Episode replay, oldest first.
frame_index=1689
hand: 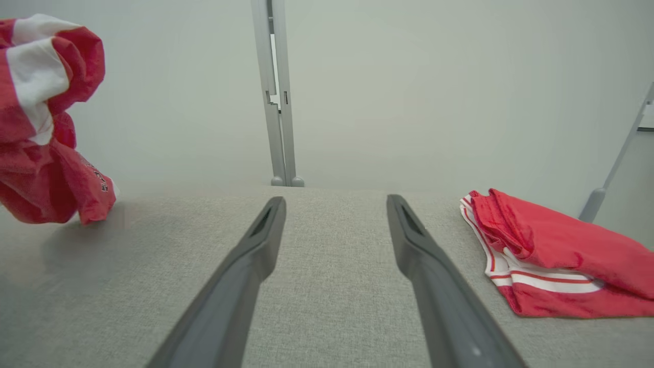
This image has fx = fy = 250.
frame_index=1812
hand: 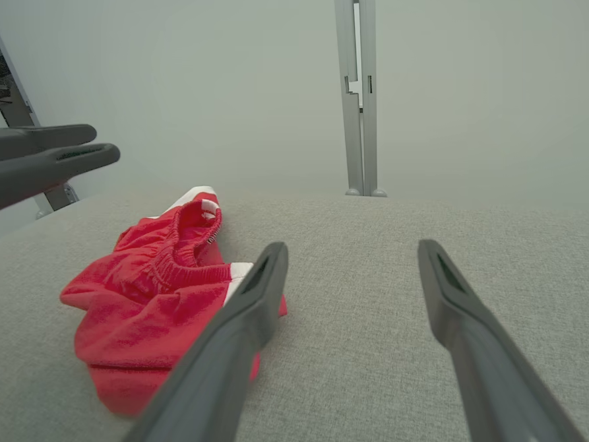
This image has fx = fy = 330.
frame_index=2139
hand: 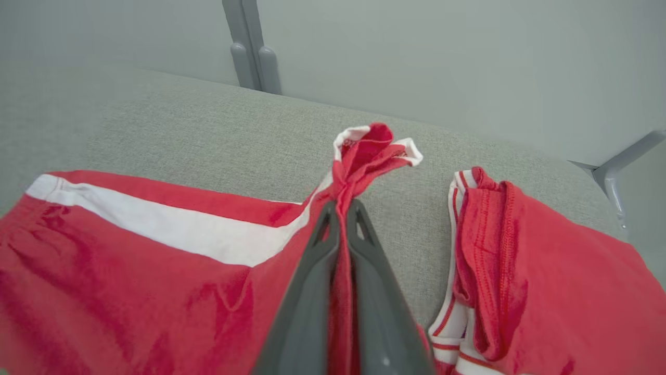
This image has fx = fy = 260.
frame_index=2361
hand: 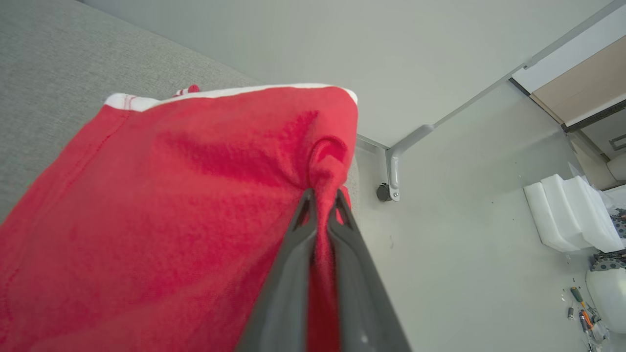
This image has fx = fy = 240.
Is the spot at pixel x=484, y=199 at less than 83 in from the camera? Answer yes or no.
yes
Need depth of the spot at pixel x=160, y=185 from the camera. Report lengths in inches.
~4.7 in
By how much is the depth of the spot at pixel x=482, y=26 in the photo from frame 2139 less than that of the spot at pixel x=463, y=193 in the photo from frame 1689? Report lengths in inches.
12.5 in
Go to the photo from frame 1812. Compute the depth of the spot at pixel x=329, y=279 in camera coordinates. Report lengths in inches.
~12.0 in
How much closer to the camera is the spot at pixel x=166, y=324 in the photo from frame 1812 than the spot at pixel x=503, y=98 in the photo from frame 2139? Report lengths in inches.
13.5 in
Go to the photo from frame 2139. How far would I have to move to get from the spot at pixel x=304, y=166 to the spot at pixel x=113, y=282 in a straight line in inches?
~6.7 in
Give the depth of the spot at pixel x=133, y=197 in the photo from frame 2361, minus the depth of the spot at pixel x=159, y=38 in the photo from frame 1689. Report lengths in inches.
-21.7 in
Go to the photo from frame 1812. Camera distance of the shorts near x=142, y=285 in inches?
~10.1 in
